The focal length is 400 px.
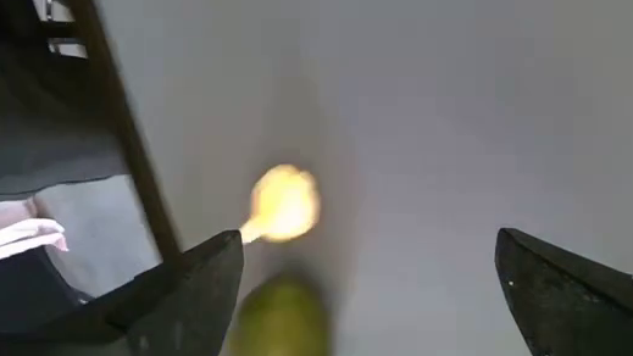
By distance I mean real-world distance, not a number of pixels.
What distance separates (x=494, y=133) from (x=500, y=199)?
0.098 ft

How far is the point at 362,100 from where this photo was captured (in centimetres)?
18.1

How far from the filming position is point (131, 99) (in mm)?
248

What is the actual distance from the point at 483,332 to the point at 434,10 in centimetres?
15.5

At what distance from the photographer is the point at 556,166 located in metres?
0.154

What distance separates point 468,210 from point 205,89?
151 millimetres

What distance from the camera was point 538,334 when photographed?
0.090m

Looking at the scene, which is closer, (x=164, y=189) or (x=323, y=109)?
(x=323, y=109)

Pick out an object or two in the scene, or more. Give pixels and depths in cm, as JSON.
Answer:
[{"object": "garlic", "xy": [282, 202], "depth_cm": 20.7}, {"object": "lime", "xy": [287, 332], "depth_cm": 21.3}]

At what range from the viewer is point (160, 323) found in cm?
6.7

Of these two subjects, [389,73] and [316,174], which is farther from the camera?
[316,174]

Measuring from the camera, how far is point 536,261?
9.0 centimetres

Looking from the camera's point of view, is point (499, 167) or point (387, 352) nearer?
point (499, 167)

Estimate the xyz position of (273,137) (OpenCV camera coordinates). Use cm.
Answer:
(-2.2, -2.2, 21.0)

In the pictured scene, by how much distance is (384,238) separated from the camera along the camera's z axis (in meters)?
0.201

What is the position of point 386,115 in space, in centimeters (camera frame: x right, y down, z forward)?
(3.2, -2.9, 17.9)

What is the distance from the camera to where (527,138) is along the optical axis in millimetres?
155

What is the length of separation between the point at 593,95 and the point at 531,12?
39mm
